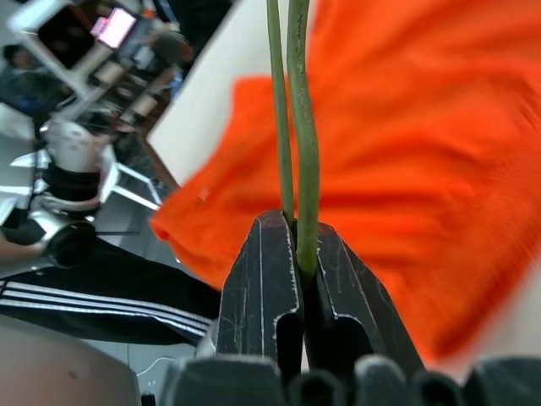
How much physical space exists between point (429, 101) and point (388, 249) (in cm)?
11.3

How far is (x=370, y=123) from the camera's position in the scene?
0.870 feet

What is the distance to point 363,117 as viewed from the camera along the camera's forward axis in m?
0.272

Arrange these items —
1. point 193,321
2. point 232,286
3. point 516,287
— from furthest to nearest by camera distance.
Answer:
point 193,321 > point 516,287 > point 232,286

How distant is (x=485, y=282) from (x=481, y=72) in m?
0.141

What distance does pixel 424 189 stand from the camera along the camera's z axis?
20.7cm

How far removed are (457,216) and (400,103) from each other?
10.6 centimetres

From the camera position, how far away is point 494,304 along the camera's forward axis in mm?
165

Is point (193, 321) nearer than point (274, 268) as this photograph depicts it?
No

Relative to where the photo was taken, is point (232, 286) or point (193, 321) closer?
point (232, 286)

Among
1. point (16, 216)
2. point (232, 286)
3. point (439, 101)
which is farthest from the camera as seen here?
point (16, 216)

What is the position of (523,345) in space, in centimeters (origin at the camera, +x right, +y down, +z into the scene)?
(12.1, 6.7, 15.4)

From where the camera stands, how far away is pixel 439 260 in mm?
186

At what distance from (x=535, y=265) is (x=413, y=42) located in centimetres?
19.3

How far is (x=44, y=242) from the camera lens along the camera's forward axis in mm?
366

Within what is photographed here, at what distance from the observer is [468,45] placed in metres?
0.234

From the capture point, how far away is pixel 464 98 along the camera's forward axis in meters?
0.218

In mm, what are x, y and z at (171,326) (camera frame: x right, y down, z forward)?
(-235, 311, 825)

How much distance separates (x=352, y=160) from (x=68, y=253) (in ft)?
1.105

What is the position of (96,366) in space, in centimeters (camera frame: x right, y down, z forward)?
(-14.2, 13.8, 27.7)

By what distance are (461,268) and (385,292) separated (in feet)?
0.456

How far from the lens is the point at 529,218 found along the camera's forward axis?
16.4cm

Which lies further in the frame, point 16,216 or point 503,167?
point 16,216
